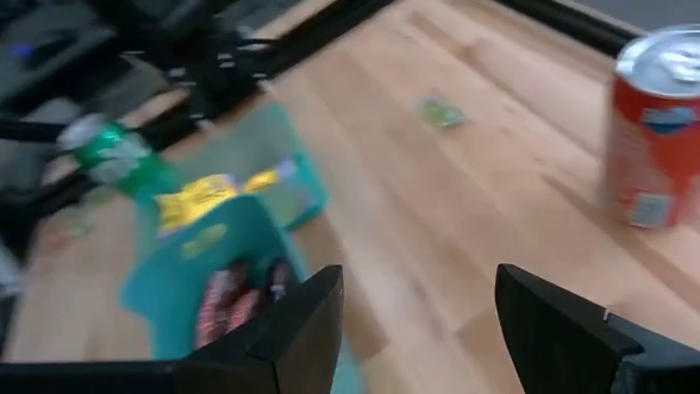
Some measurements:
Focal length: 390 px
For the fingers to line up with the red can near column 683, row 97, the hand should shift 132 millimetres to the right.
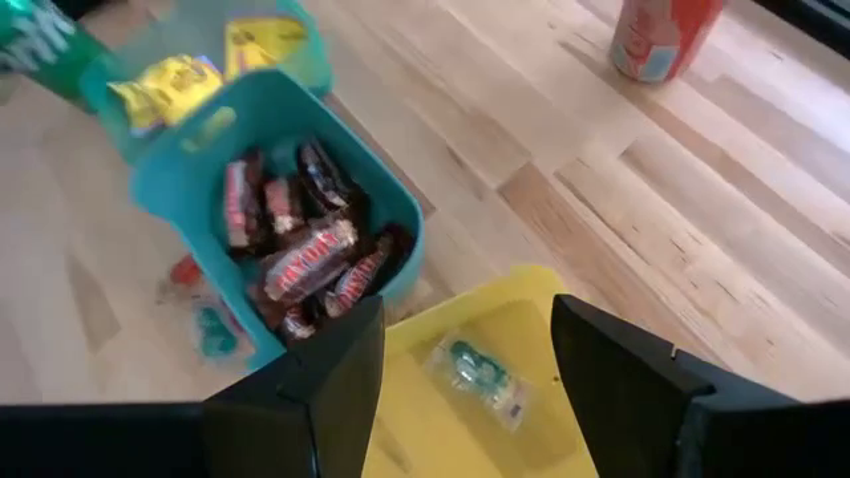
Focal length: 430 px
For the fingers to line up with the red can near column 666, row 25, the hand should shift 148 millimetres to the right.
